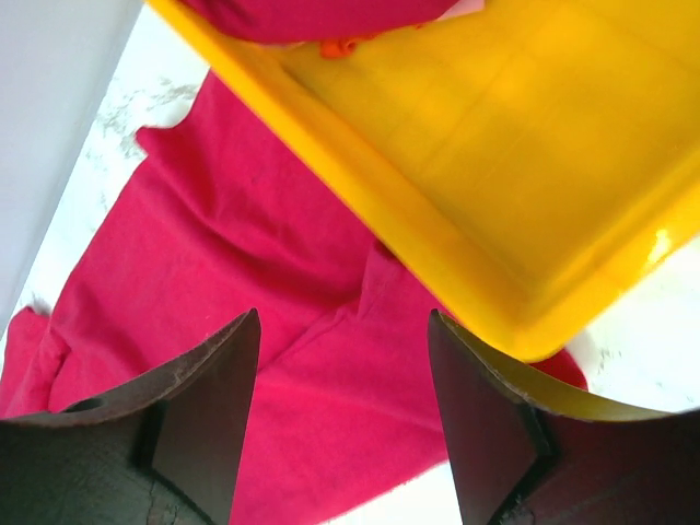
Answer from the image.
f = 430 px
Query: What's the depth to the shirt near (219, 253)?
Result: approximately 30.6 centimetres
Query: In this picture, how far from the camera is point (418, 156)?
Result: approximately 23.5 centimetres
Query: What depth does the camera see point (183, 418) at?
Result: approximately 8.2 centimetres
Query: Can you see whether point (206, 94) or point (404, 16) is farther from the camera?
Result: point (206, 94)
